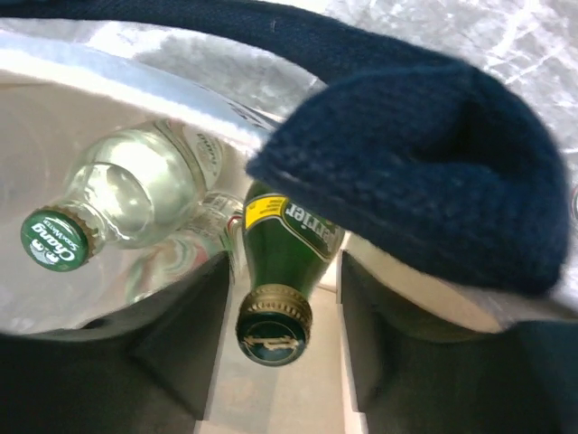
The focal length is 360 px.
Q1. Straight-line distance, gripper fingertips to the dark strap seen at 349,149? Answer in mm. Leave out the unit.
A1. 69

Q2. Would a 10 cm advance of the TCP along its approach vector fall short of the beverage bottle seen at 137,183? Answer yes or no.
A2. No.

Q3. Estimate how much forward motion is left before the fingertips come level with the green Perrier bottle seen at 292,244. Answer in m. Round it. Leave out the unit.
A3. 0.01

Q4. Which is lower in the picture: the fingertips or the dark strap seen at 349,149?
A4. The fingertips.

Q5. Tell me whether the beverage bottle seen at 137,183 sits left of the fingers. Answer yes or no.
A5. Yes.

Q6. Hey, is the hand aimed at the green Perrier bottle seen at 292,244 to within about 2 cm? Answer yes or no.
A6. Yes.

